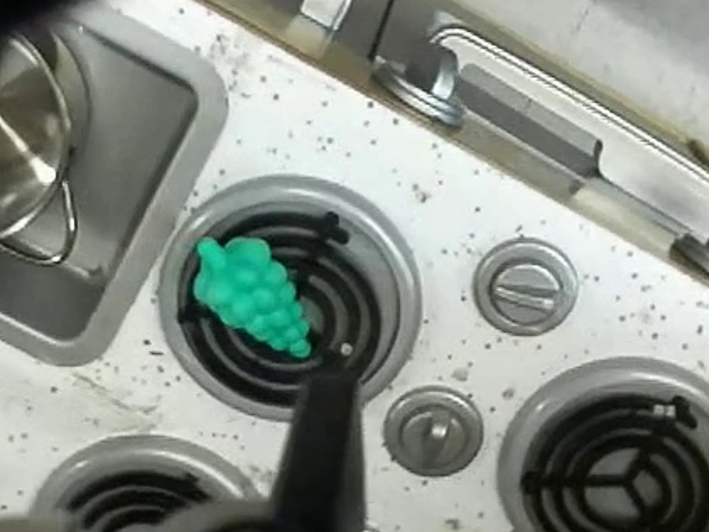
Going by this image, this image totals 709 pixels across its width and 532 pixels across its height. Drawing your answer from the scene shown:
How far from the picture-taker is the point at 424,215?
61.7 centimetres

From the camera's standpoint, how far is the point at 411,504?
66.7cm

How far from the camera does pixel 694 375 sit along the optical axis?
2.065 feet

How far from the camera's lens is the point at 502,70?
0.726m

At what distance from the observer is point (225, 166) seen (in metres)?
0.620

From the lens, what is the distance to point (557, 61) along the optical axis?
42.66 inches

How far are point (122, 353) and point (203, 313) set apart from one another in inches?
2.48

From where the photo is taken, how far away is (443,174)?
2.001 ft

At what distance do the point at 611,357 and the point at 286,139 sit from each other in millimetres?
199

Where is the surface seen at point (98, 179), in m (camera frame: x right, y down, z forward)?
(-0.126, -0.043, 0.636)

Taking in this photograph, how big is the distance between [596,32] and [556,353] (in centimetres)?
57.6

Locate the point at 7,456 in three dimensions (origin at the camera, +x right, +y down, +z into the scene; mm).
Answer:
(-186, 104, 695)

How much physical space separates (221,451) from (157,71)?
0.666 ft

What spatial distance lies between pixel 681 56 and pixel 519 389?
0.594m

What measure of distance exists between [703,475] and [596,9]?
59.6 cm

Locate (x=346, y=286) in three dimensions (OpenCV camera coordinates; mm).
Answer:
(-3, 10, 619)

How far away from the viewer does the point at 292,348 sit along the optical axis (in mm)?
611

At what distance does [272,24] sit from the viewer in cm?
63.5
